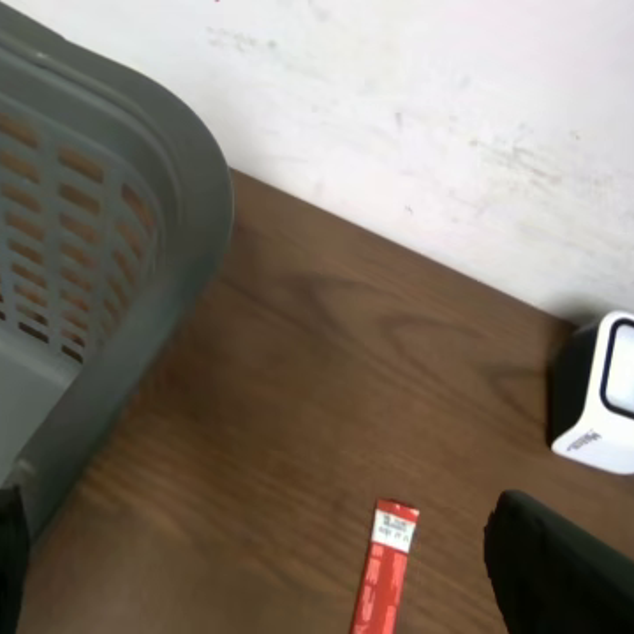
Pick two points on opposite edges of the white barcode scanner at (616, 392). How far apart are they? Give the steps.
Physical size ≈ 13.8 cm
Edges: (607, 468), (626, 314)
Size in the image = √((626 - 607)² + (468 - 314)²) = 155 px
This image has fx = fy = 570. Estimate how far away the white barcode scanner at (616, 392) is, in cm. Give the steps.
Distance = focal length × physical size / size in the image = 570 × 13.8 / 155 = 50.7 cm
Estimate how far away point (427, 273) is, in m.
0.59
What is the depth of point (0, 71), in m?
0.24
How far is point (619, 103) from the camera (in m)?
0.42
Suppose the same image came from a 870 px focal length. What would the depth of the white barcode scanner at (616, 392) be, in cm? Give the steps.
Distance = focal length × physical size / size in the image = 870 × 13.8 / 155 = 77.5 cm
